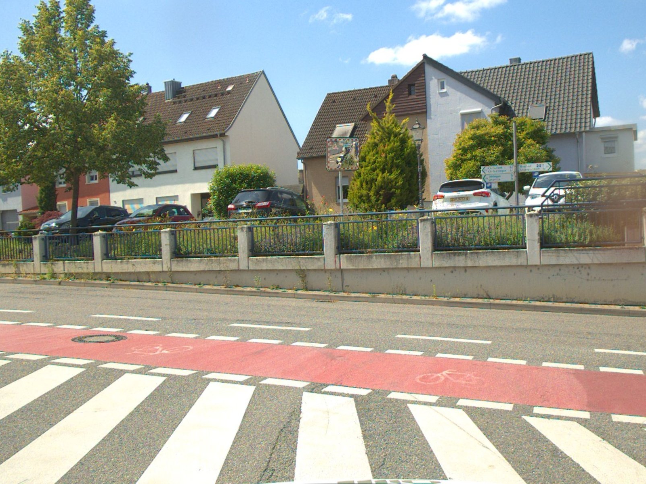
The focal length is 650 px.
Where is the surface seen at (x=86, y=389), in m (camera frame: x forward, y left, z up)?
(6.56, 2.33, -1.38)

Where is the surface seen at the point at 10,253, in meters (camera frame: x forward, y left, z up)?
(24.07, 11.26, -0.39)

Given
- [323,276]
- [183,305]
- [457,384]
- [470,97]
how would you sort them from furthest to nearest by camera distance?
[470,97]
[323,276]
[183,305]
[457,384]

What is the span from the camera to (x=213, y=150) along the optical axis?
45.2 m

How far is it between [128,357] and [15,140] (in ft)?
54.1

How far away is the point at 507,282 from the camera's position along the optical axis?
15.4m

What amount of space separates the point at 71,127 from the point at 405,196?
1612 centimetres

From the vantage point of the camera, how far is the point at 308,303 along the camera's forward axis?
49.1ft

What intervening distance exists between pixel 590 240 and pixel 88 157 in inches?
631

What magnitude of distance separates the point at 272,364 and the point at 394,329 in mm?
3702

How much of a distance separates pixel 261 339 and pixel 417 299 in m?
6.82

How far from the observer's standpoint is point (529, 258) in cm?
1510

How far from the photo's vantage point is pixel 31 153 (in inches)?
899

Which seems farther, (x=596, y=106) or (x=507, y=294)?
(x=596, y=106)

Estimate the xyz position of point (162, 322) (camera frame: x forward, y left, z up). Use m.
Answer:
(11.46, 2.78, -1.32)

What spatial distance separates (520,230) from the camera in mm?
15564

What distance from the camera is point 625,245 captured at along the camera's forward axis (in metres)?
14.4

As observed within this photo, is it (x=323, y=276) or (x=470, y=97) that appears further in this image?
(x=470, y=97)

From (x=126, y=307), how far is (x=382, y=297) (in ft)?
19.7

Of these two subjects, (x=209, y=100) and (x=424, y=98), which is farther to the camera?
(x=209, y=100)

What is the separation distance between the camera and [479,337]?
1019cm

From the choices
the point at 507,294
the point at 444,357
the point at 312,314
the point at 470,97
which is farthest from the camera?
the point at 470,97

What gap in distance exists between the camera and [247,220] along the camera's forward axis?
1895 centimetres
